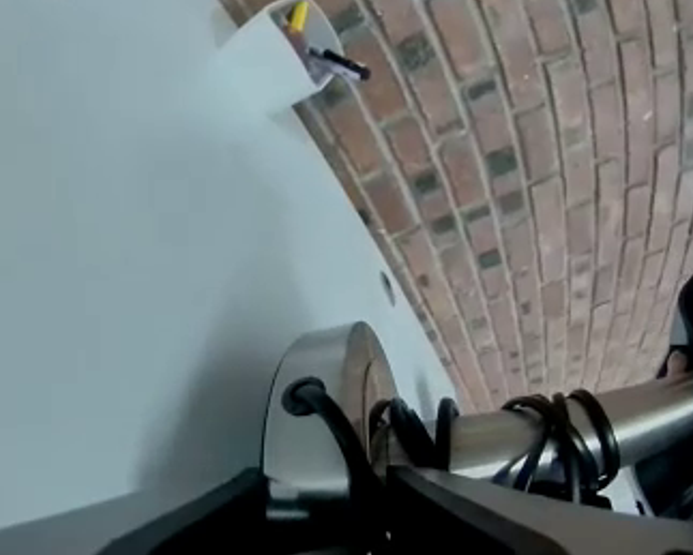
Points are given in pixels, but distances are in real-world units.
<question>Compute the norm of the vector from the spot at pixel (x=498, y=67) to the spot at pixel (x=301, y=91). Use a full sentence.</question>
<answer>From the spot at pixel (x=498, y=67) to the spot at pixel (x=301, y=91) it is 263 millimetres.</answer>
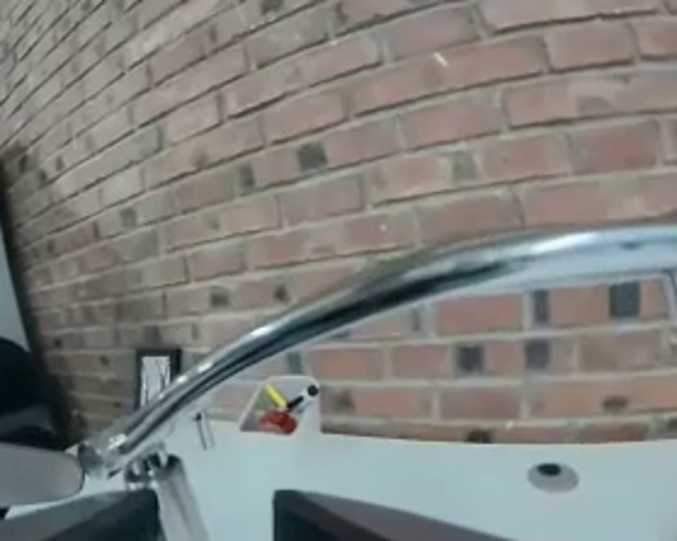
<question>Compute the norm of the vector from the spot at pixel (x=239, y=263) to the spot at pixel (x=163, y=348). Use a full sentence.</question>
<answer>From the spot at pixel (x=239, y=263) to the spot at pixel (x=163, y=348) it is 239 millimetres.</answer>
